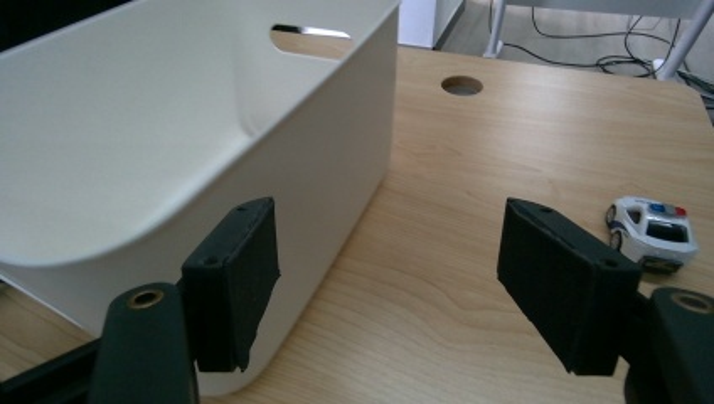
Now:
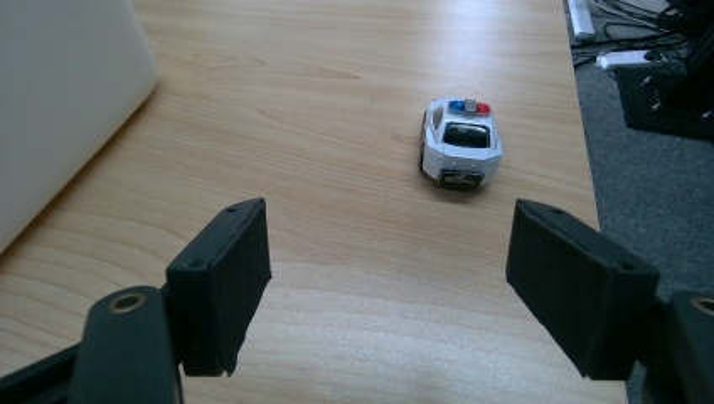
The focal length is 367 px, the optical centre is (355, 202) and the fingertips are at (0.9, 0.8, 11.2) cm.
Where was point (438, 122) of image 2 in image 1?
[637, 218]
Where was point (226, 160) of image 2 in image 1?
[452, 229]
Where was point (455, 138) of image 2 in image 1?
[657, 232]
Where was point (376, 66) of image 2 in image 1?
[552, 162]
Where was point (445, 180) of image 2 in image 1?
[645, 265]
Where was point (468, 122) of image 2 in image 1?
[668, 221]
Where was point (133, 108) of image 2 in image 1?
[376, 183]
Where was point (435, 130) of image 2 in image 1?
[635, 224]
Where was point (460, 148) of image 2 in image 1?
[662, 241]
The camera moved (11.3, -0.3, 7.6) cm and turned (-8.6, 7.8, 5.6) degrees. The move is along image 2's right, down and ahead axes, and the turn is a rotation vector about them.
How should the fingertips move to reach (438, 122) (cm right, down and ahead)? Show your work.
Match in image 1: (637, 218)
Lens distortion: small
Corrected for the turn = (637, 218) rotated by (8.6, -7.8, -5.6) degrees = (565, 141)
Parallax in x = 565 - 438 = 127 px
Pixels from centre = 565 - 355 = 210 px
Depth = (focal length * move right - pixels from centre * move ahead) / parallax = (367 * 11.3 - 210 * 7.6) / 127 = (4147.1 - 1596) / 127 = 2551.1 / 127 = 20.1 cm
Right of the camera = (x - centre x) * depth / focal length = (438 - 355) * 20.1 / 367 = 4.5 cm
Down from the camera = (y - centre y) * depth / focal length = (122 - 202) * 20.1 / 367 = -4.4 cm
Offset = (right, down, depth) - fingertips = (4.5, -4.4, 20.1) - (0.9, 0.8, 11.2) = (3.6, -5.2, 8.9) cm
Would the fingertips close on that exact spot? no
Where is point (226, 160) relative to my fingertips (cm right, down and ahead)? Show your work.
Match in image 1: (452, 229)
Lens distortion: small
Corrected for the turn = (452, 229) rotated by (8.6, -7.8, -5.6) degrees = (400, 167)
Parallax in x = 400 - 226 = 174 px
Pixels from centre = 400 - 355 = 45 px
Depth = (focal length * move right - pixels from centre * move ahead) / parallax = (367 * 11.3 - 45 * 7.6) / 174 = (4147.1 - 342) / 174 = 3805.1 / 174 = 21.9 cm
Right of the camera = (x - centre x) * depth / focal length = (226 - 355) * 21.9 / 367 = -7.7 cm
Down from the camera = (y - centre y) * depth / focal length = (160 - 202) * 21.9 / 367 = -2.5 cm
Offset = (right, down, depth) - fingertips = (-7.7, -2.5, 21.9) - (0.9, 0.8, 11.2) = (-8.6, -3.3, 10.7) cm
Would the fingertips close on that exact spot? no
